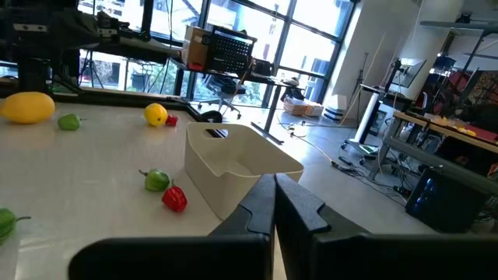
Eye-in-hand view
**Is the red pepper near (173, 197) too wide to fit between the fingers when they open to 6 centimetres? Return a boolean.**
false

**Against the red pepper, is the white basket near (229, 160) nearer to or farther from the camera? Reply closer or farther.**
farther

